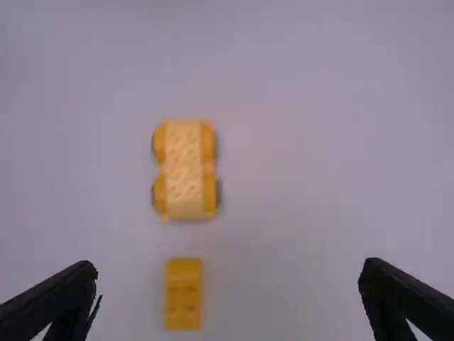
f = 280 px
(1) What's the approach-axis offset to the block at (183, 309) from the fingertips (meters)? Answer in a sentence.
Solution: The approach-axis offset between the TCP and the block at (183, 309) is 0.089 metres.
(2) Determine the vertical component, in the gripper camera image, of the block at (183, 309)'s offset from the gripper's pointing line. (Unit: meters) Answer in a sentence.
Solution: The up/down offset of the block at (183, 309) from the tool axis, in the tool frame, is 0.131 metres down.
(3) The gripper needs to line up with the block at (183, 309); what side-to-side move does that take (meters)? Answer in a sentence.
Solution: Laterally, the block at (183, 309) lies away from the gripper tips by 0.038 metres to the left.
